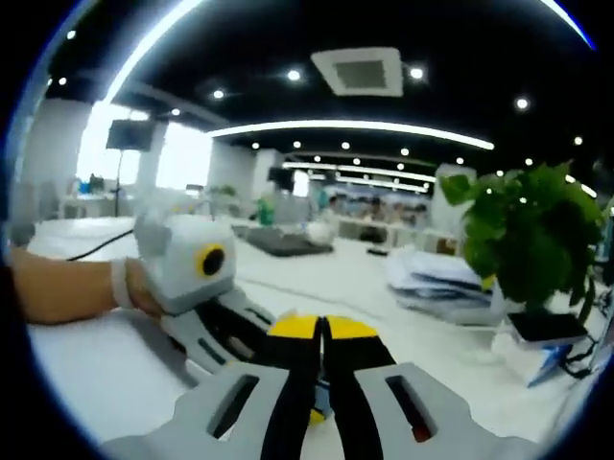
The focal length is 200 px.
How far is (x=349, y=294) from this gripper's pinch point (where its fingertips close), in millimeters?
244

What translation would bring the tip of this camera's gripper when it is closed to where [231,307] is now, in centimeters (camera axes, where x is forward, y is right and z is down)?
(2.4, -8.4, 1.5)

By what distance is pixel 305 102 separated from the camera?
10.431 ft

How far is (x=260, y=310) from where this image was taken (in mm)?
167

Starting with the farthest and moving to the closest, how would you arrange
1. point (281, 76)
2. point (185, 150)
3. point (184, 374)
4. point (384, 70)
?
1. point (185, 150)
2. point (281, 76)
3. point (384, 70)
4. point (184, 374)

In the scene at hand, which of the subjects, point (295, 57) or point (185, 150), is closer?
point (295, 57)

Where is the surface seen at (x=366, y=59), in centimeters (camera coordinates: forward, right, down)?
(165.9, 52.8, -180.9)

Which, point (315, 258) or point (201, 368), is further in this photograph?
point (315, 258)

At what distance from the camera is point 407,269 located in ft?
1.533

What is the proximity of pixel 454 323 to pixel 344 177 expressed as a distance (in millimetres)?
5230

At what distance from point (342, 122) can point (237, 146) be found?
3311 mm

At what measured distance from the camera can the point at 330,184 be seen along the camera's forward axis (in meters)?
5.314

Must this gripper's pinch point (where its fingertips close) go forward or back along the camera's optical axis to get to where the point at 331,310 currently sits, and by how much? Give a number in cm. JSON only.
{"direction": "forward", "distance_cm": 16.3}

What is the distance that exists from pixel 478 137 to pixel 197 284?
4414 mm

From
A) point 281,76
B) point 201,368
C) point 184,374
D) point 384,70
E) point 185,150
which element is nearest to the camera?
point 201,368

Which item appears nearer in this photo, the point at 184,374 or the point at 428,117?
the point at 184,374

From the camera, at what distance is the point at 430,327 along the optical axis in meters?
0.245

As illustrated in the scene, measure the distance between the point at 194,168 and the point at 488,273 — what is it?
530.2cm

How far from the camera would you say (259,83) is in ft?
8.762

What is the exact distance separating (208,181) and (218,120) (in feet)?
5.174

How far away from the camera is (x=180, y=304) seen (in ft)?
0.361

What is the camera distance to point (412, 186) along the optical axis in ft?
16.579

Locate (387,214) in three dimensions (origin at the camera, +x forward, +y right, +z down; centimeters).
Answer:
(364.4, 128.3, -18.4)

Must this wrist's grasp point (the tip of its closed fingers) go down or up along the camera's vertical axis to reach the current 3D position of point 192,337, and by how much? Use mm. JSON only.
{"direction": "down", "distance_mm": 23}

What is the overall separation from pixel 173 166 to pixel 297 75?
331.7cm

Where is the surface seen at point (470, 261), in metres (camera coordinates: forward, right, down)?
(0.289, 0.275, 0.067)

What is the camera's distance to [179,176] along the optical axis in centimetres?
380.0
